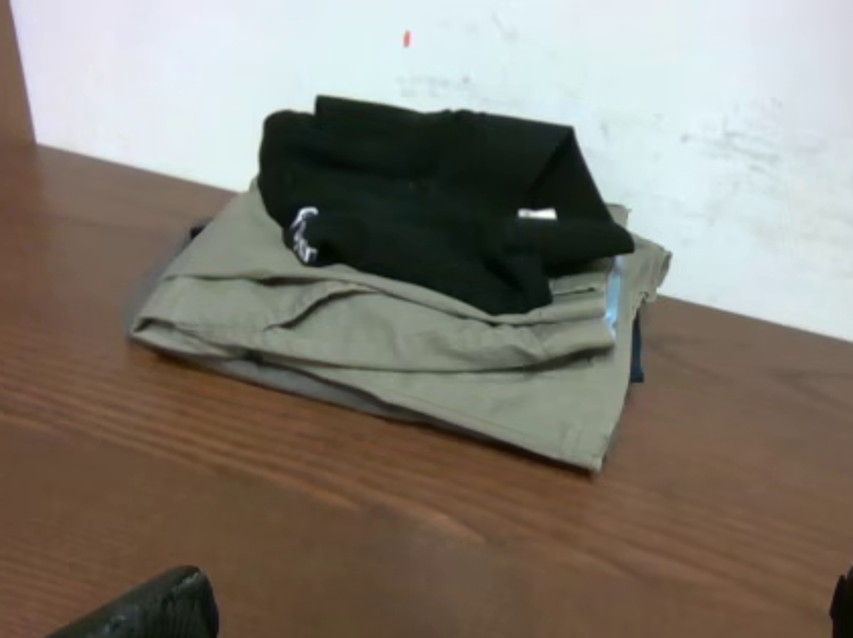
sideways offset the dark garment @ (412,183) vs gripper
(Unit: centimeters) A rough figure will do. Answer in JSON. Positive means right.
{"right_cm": -8}
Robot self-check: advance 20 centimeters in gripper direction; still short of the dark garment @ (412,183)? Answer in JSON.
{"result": true}
